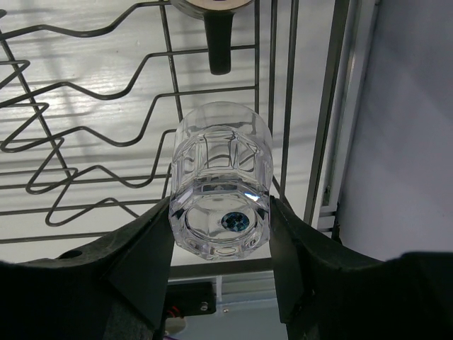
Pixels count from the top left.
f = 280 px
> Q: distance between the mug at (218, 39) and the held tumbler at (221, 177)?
It's about 0.070 m.
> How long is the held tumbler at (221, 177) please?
I make the held tumbler at (221, 177) about 0.087 m.
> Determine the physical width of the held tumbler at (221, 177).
I'd put it at 0.050 m.
